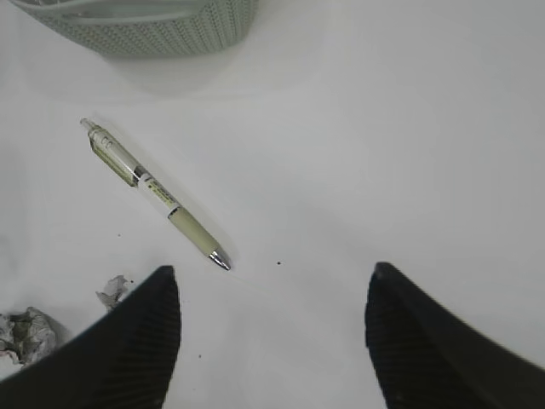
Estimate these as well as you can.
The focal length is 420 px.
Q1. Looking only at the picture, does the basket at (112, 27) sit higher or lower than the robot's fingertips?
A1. Higher.

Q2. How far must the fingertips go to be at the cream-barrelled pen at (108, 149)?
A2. 21.0 centimetres.

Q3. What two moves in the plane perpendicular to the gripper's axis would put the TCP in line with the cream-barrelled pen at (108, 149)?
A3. Left 10.8 centimetres, down 2.2 centimetres.

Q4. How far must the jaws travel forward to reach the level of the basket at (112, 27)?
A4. 15.6 centimetres.

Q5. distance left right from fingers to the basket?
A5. Left 8.5 centimetres.

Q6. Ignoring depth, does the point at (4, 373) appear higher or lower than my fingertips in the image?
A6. Lower.

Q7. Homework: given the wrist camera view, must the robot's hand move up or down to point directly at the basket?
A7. Up.

